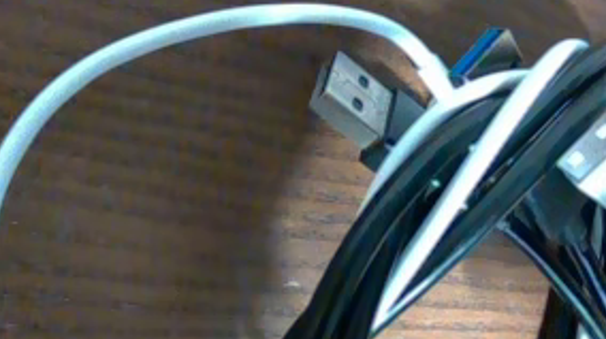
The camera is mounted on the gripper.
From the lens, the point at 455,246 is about 11.2 centimetres away.
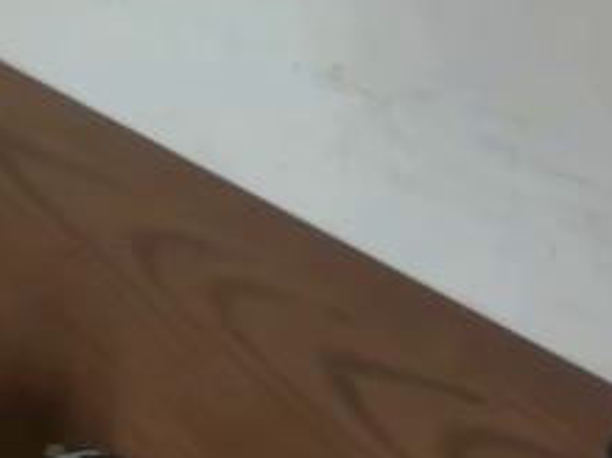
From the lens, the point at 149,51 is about 77.9 centimetres away.
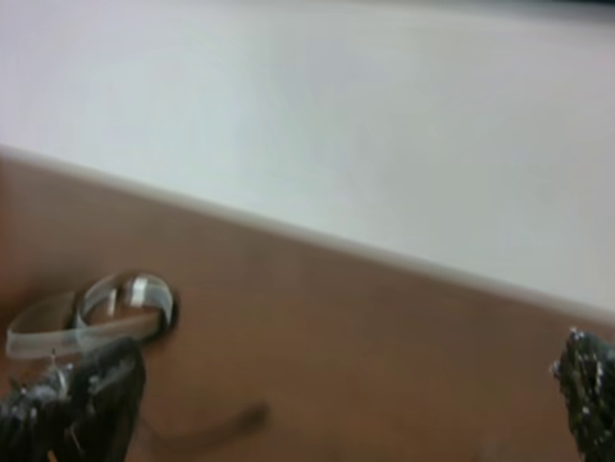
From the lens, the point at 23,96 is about 89.1 centimetres away.
